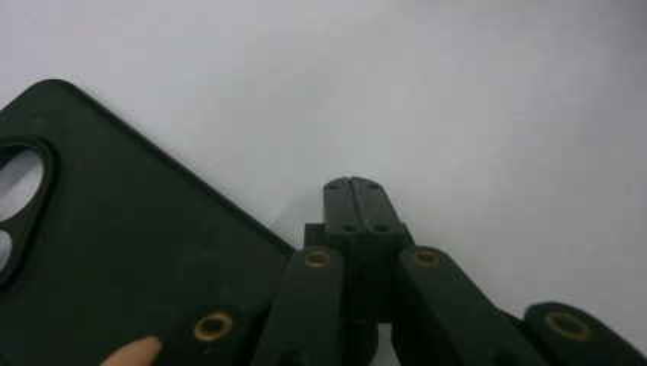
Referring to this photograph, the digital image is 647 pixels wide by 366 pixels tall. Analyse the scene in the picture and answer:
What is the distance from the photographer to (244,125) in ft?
0.446

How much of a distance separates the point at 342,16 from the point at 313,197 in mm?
91

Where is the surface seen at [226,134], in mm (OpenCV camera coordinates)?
(-40, -20, 135)

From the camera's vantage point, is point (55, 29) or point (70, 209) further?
point (55, 29)

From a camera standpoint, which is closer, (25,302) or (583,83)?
(25,302)

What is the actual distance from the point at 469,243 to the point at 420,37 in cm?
9.3

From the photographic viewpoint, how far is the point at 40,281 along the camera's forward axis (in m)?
0.113

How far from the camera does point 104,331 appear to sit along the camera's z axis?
0.105 meters

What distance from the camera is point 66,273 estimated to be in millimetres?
113

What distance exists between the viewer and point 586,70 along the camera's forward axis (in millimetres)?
135

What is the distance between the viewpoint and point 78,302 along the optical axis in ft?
0.359

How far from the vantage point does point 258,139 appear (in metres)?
0.133

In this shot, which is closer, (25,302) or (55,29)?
(25,302)

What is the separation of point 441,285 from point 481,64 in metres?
0.116

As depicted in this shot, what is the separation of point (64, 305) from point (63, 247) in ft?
0.066

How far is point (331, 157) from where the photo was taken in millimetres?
128

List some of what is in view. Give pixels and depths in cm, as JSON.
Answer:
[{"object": "phone case", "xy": [115, 252], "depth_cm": 11.4}]

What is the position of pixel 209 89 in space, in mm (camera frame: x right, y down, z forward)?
(-50, -41, 144)
